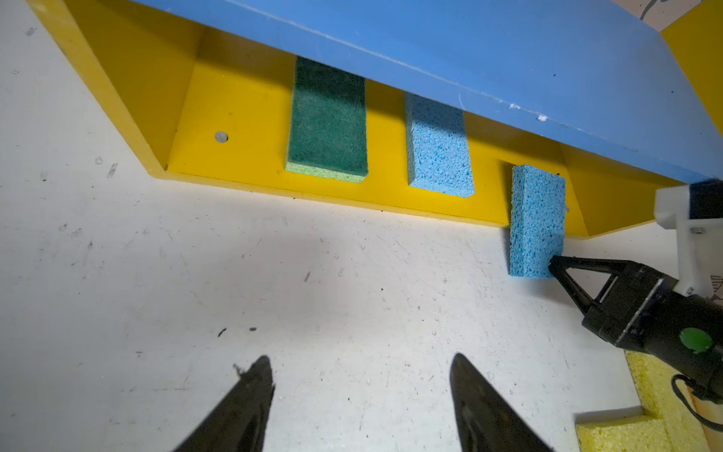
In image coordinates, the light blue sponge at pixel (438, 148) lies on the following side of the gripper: right.
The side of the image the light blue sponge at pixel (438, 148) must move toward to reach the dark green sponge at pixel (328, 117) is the left.
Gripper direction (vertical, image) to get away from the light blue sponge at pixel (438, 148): down.
